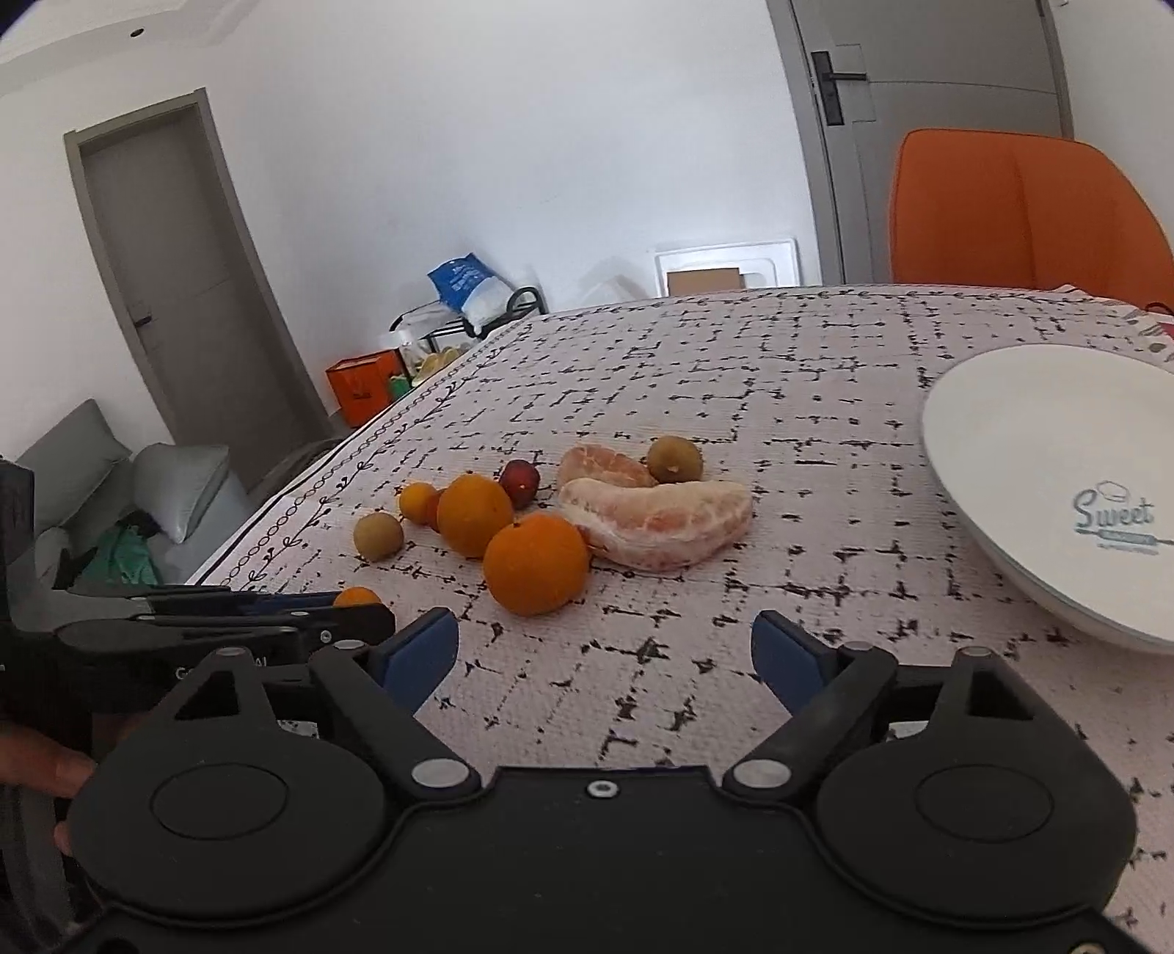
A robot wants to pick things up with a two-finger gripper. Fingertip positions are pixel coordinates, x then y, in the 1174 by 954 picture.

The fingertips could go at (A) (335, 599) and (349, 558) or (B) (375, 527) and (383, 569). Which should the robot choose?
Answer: B

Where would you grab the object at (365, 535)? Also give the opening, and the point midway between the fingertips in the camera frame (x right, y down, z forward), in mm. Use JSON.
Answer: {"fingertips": [[351, 556], [416, 531]], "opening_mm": 42, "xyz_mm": [-121, 32, 284]}

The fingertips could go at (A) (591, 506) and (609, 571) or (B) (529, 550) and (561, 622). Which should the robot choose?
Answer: B

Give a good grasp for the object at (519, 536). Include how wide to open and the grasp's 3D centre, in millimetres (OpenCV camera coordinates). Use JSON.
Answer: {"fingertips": [[461, 582], [636, 571]], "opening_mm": 80, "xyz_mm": [-25, 38, 225]}

